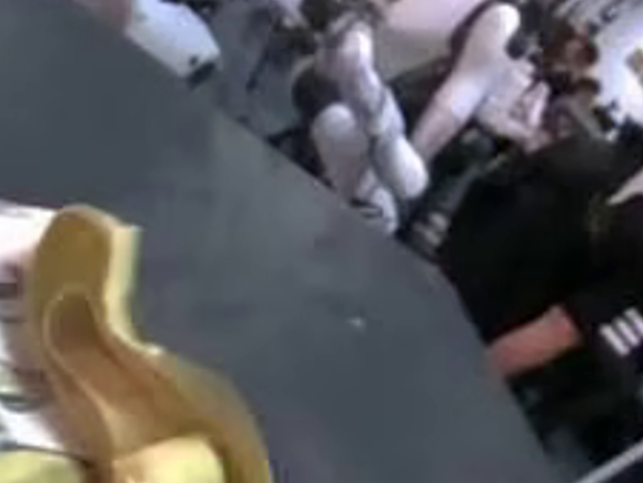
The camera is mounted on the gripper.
[INFO] point (x=510, y=301) camera depth: 126.7 inches
[INFO] 3D distance between point (x=315, y=370) and point (x=510, y=301): 109.8 inches
[INFO] d(point (x=287, y=392), point (x=198, y=161)): 6.6 inches
[INFO] point (x=315, y=370) camera range: 19.7 inches
[INFO] point (x=287, y=392) depth: 17.9 inches
[INFO] point (x=298, y=144) camera distance: 90.7 inches
[INFO] point (x=250, y=392) depth: 16.7 inches
[INFO] distance from camera to point (x=67, y=115): 17.9 inches
